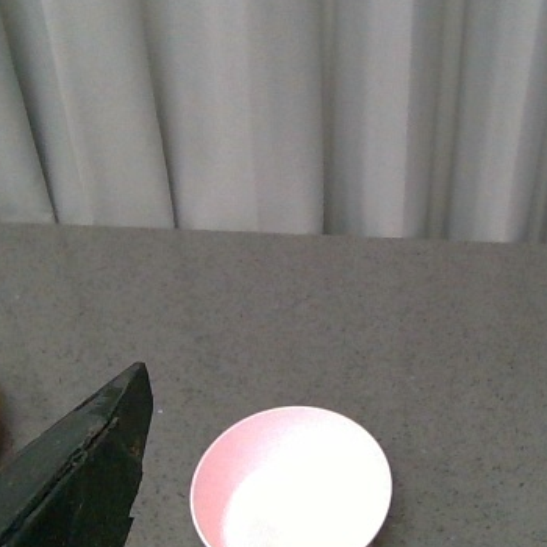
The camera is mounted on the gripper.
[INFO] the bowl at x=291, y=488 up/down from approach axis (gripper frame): 29.1 centimeters down
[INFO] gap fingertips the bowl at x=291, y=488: 35.9 centimeters
